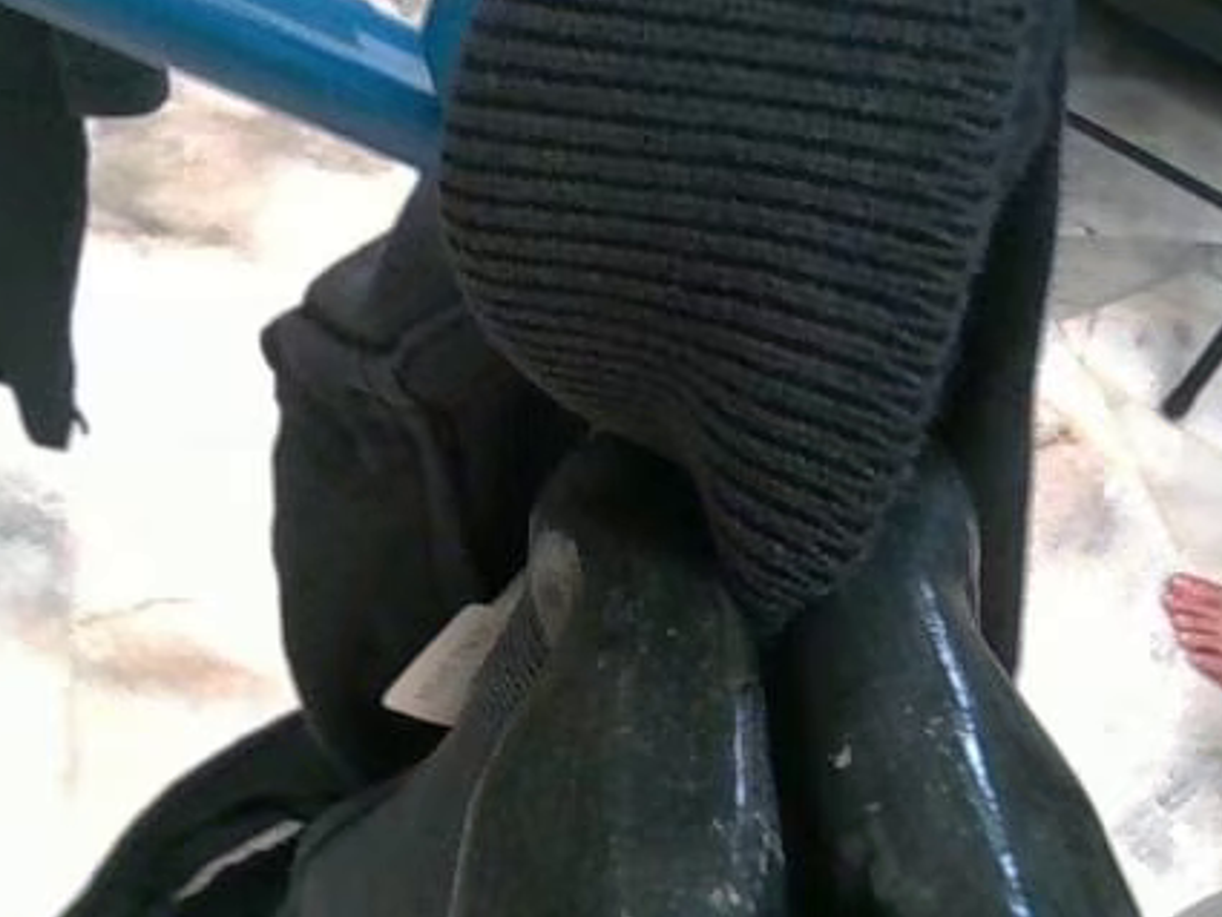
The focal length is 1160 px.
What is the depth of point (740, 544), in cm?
6.6
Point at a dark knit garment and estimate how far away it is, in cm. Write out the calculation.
Position in the image: (754, 99)
Endpoints: (474, 24), (990, 229)
Apparent size = sqrt((990 - 474)^2 + (229 - 24)^2) = 555 px
Physical size: about 3.1 cm
Depth = focal length * physical size / apparent size = 1160 * 3.1 / 555 = 6.5 cm
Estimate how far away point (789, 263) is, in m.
0.061
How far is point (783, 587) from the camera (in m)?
0.066
